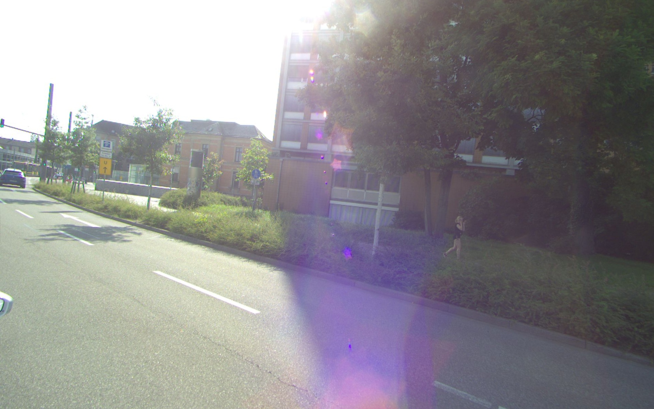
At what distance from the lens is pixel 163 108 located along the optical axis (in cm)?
1495

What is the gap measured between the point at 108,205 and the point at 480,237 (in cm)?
2084

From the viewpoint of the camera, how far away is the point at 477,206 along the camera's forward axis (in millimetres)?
22334

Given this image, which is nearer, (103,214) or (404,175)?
(404,175)

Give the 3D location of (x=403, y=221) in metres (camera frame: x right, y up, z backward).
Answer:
(5.52, -0.53, -24.77)

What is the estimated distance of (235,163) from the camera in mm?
57421

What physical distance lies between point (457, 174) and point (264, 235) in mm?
20041

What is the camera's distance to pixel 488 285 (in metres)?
6.02

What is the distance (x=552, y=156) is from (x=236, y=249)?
978 centimetres

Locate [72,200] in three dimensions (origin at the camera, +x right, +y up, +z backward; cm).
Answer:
(-1557, 79, -2045)

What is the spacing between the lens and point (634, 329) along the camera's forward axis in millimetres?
5048

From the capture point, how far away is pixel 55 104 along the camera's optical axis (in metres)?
30.1

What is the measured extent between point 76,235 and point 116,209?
7.10 m

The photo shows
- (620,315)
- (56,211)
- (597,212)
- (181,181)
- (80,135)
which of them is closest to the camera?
(620,315)

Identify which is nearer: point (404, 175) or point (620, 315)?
point (620, 315)

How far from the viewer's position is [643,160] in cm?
1000

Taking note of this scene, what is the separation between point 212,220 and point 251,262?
3.36 metres

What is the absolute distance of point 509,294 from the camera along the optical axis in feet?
19.3

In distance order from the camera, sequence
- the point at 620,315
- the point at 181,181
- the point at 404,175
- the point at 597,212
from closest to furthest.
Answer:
the point at 620,315, the point at 404,175, the point at 597,212, the point at 181,181

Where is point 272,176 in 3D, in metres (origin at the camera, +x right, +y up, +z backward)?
(-4.30, 2.76, -25.67)

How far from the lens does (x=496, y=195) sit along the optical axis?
23.3m

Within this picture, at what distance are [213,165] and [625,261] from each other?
3045cm

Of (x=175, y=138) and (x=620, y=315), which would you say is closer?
(x=620, y=315)
